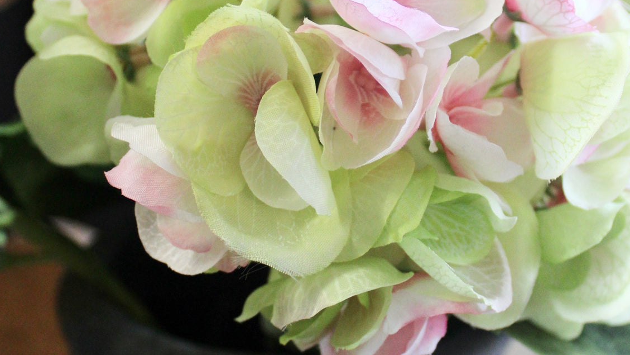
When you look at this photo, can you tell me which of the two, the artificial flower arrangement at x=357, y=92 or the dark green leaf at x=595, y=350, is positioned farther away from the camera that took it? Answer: dark green leaf
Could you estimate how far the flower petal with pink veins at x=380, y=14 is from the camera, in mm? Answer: 258
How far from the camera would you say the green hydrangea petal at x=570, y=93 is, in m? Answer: 0.276
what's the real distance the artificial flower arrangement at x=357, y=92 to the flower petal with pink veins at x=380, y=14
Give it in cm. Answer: 2.2
